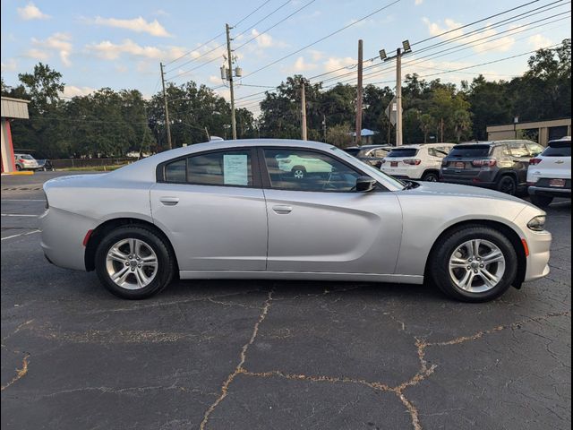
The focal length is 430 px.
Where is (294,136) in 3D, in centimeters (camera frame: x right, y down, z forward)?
(117, -1206, 6569)

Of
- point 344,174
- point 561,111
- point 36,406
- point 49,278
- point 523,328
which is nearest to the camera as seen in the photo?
point 36,406

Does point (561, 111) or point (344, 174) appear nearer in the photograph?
point (344, 174)

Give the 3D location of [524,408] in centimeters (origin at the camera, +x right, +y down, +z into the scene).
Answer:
(136, 111, 245)

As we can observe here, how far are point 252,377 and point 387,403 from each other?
864 mm

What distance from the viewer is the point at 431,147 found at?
1416 centimetres

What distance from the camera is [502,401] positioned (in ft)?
8.25

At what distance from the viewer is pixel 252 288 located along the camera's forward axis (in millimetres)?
4375

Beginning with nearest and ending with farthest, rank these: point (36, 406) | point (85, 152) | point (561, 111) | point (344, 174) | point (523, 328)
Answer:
point (36, 406) → point (523, 328) → point (344, 174) → point (561, 111) → point (85, 152)

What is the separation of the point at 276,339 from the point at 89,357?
1.34 m

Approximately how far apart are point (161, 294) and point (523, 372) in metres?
3.17

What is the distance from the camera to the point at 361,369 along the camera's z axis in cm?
286

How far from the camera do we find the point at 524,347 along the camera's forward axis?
10.3 ft

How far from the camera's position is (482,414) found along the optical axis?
2414mm

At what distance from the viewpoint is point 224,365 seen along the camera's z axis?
2926 millimetres

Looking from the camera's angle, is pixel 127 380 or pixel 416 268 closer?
pixel 127 380

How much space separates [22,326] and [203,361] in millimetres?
1702

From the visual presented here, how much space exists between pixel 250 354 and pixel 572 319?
2.47 metres

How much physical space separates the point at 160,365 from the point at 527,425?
7.41 feet

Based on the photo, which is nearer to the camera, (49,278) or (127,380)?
(127,380)

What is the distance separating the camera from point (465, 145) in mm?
11336

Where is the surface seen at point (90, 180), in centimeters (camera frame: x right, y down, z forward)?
(-193, -34, 421)

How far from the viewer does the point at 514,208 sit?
3.89 m
